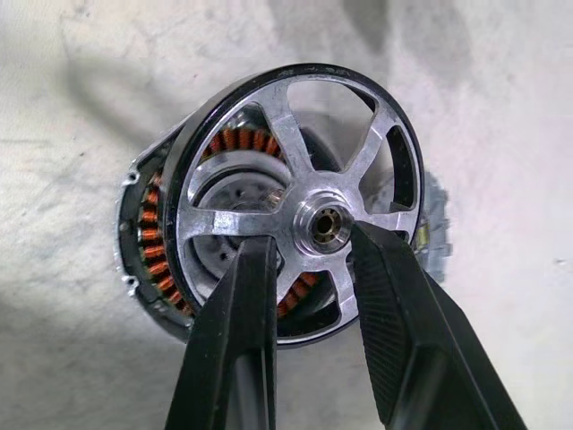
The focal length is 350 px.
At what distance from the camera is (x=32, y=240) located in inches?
4.39

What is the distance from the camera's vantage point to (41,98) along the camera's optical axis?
4.45 inches

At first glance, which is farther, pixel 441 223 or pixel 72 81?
pixel 441 223

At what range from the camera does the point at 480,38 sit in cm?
21.6

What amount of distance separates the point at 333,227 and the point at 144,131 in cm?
7.5

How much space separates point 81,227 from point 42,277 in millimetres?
19

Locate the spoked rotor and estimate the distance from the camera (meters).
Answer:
(286, 152), 0.101 meters

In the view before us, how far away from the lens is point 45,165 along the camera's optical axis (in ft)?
0.372

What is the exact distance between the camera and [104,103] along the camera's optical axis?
121 mm

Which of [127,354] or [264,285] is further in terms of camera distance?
[127,354]

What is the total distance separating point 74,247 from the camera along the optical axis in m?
0.116

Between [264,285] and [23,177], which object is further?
[23,177]

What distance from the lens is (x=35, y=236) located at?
0.112 meters

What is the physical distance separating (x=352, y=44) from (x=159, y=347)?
15.9cm

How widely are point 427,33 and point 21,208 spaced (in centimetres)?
20.9

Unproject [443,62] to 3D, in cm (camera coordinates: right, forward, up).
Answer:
(9.3, 20.2, 8.8)

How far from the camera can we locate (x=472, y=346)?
60mm

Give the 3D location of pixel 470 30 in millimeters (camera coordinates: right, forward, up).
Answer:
(114, 212, 112)
